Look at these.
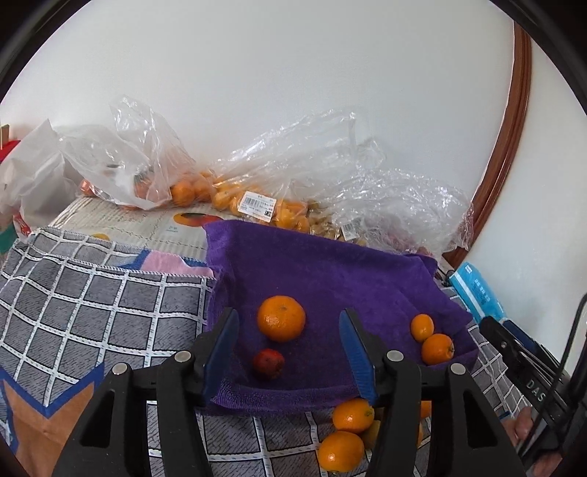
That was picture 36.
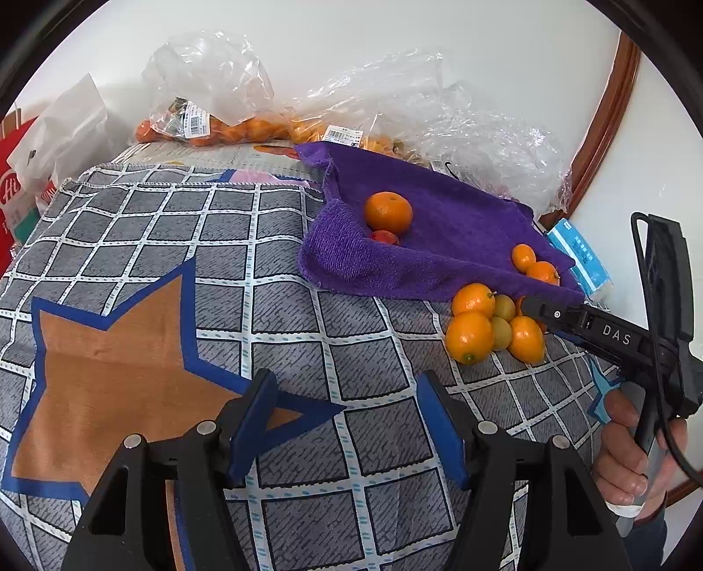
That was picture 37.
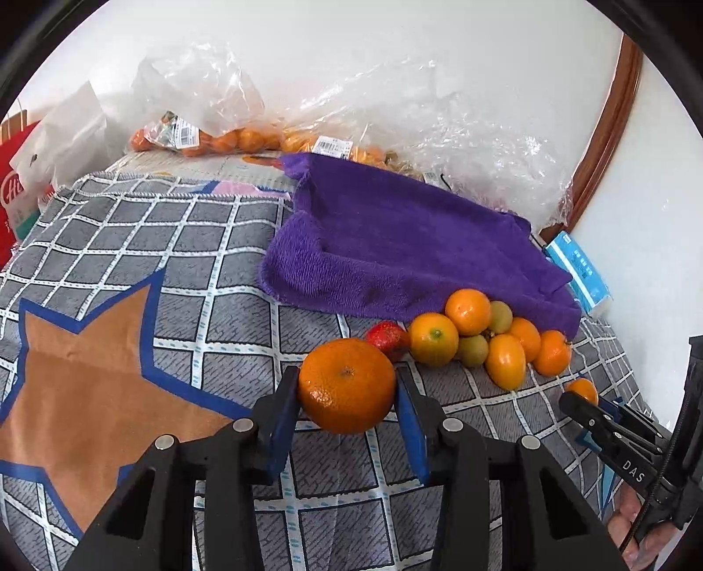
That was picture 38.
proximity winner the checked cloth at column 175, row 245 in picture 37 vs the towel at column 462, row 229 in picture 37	the checked cloth
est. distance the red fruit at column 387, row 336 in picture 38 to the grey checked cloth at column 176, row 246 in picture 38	0.16 meters
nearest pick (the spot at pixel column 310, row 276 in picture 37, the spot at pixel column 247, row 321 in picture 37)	the spot at pixel column 247, row 321 in picture 37
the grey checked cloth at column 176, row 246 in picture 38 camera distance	0.17 meters
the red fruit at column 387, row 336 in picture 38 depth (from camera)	0.15 meters
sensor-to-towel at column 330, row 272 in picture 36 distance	0.30 meters
